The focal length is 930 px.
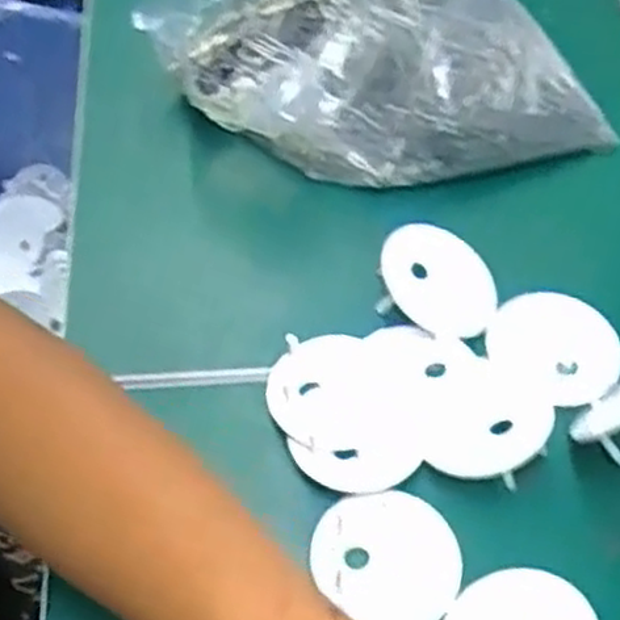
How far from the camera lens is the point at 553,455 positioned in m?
0.432

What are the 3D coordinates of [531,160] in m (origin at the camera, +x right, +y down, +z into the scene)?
(0.124, -0.083, 0.534)

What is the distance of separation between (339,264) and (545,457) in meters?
0.146

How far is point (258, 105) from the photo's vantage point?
488 millimetres

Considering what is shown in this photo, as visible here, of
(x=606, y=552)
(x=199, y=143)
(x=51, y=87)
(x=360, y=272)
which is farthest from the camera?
(x=51, y=87)

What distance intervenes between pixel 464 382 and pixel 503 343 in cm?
3.6

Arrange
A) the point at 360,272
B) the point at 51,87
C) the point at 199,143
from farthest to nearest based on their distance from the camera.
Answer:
the point at 51,87
the point at 199,143
the point at 360,272

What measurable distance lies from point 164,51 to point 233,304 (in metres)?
0.168

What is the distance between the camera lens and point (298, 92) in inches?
19.06

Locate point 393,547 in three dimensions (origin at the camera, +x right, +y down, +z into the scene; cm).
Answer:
(3.7, 10.4, 40.5)

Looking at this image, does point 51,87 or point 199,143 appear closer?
point 199,143

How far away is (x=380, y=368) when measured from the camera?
1.486 ft

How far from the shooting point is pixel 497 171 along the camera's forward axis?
52.8cm

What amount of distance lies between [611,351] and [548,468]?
0.243 feet

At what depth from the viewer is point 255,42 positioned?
0.556 m

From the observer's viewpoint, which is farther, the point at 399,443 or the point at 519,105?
the point at 519,105

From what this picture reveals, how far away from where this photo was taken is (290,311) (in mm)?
476

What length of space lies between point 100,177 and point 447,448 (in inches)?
10.18

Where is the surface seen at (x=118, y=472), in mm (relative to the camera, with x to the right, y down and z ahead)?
(-67, 57, 323)

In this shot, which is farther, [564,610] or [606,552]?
[606,552]

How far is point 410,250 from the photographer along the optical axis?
475mm

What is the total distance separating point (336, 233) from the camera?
0.515m

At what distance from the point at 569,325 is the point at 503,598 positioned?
0.500 feet
